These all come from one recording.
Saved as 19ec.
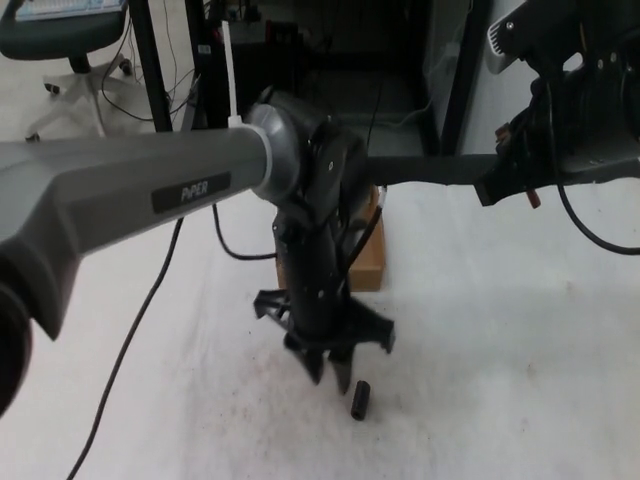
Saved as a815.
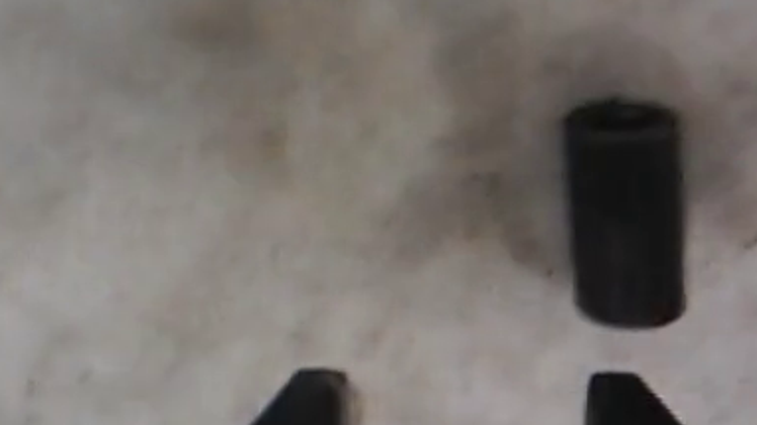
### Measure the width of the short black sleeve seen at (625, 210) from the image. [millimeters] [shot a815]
Looks like 18 mm.

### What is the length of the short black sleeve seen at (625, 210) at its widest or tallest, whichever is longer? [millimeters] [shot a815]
36 mm, roughly.

